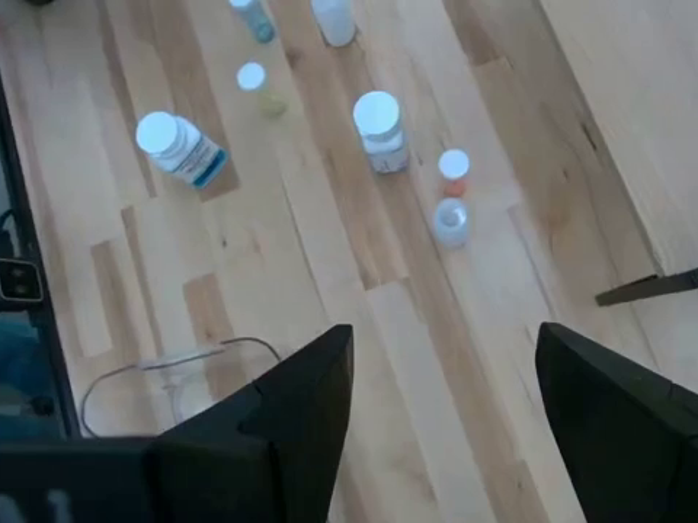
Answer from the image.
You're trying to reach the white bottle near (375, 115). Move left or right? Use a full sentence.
To reach the white bottle near (375, 115), the hand has to go left.
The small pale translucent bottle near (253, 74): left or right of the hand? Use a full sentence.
Relative to my fingers, the small pale translucent bottle near (253, 74) is on my left.
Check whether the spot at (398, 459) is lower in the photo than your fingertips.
Yes.
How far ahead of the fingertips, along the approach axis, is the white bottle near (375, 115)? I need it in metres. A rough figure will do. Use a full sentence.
Looking down the gripper's axis, the fingertips are behind the white bottle near (375, 115) by 0.32 metres.
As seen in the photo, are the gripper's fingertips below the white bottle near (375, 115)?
Yes.
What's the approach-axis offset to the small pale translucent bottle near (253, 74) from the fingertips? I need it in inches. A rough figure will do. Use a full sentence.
To be level with the small pale translucent bottle near (253, 74), the gripper must still advance 15 inches.
